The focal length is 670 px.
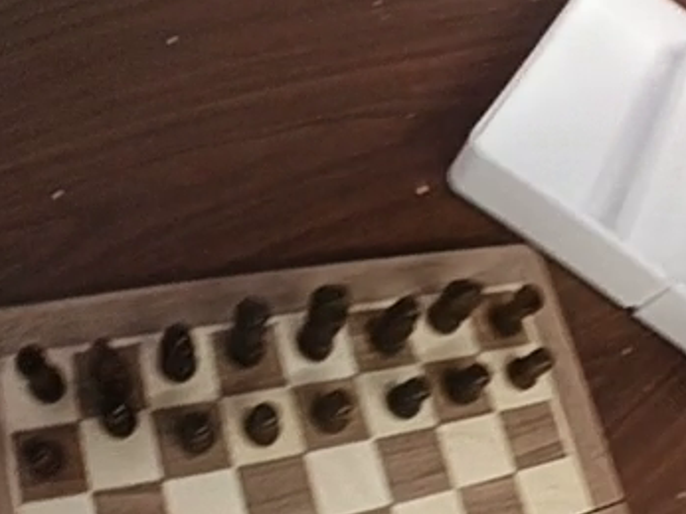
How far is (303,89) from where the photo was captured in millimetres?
393

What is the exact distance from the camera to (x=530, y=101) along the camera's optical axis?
42.2 centimetres

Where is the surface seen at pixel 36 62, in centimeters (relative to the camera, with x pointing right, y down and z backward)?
(-18.6, -11.8, -36.5)

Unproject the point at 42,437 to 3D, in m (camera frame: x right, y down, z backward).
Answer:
(-0.126, 0.070, -0.251)

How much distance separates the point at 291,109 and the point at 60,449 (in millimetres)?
227

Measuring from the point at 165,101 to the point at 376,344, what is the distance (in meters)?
0.189

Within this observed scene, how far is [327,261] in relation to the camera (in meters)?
0.344

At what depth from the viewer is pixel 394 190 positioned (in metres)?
0.373

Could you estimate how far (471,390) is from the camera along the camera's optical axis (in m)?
0.287

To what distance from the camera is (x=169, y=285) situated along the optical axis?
294mm

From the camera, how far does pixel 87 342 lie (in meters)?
0.274

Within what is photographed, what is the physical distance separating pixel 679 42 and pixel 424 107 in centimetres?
25.2

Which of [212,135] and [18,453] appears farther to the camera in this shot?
[212,135]

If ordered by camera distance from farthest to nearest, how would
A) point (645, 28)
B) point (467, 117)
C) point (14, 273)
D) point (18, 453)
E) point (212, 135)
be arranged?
point (645, 28) > point (467, 117) > point (212, 135) > point (14, 273) > point (18, 453)

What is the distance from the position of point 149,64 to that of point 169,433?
0.732 ft

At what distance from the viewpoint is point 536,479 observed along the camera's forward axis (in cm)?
28.5

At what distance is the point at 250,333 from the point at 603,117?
1.020ft

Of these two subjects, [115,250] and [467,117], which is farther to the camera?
[467,117]

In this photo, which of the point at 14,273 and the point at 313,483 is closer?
the point at 313,483

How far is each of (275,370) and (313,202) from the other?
0.107m

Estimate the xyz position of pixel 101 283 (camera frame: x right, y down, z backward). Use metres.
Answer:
(-0.118, 0.011, -0.313)

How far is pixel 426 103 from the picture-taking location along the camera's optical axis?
1.339 ft

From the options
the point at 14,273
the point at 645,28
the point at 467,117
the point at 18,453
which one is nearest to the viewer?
the point at 18,453
